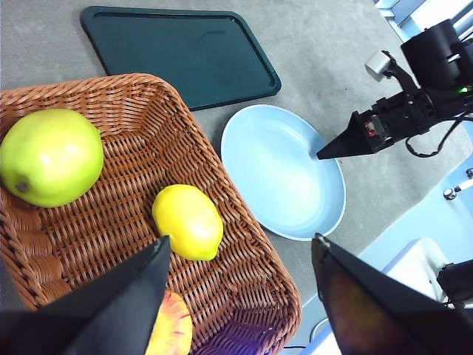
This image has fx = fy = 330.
### To stop the yellow lemon from being pushed sideways into the green apple, which side of the yellow lemon should a stopper go on, right or left, as the camera sees it?
left

### If the image were rotated a full 360 degrees, which side would the green apple be on, right or left?
left

### Assuming x increases rightward, does the plate @ (310, 214) have a smaller x-coordinate than the image's centre pixel?
no

